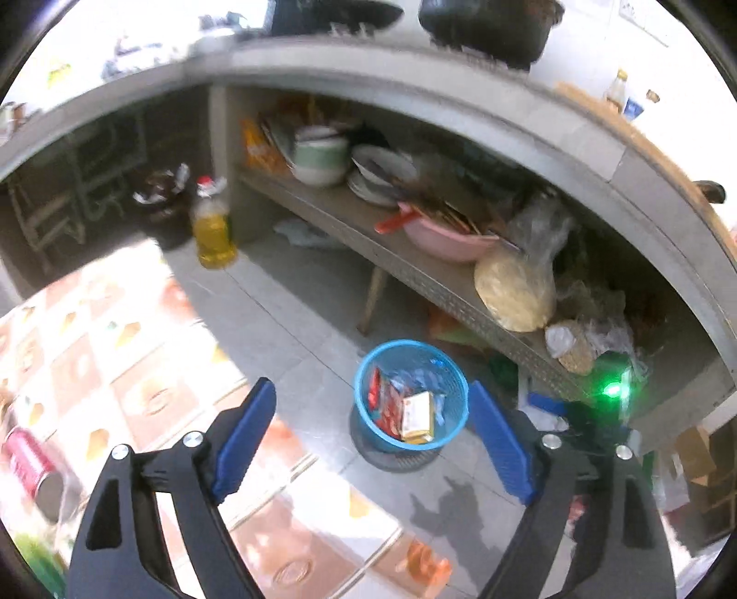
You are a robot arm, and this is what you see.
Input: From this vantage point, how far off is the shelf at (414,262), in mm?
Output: 596mm
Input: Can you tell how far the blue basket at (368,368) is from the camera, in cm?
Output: 59.7cm
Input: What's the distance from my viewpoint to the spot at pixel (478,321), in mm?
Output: 548mm
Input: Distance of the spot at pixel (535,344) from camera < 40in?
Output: yes
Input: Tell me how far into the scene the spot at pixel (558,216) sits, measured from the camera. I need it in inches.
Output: 18.6in
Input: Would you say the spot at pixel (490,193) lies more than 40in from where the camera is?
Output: no
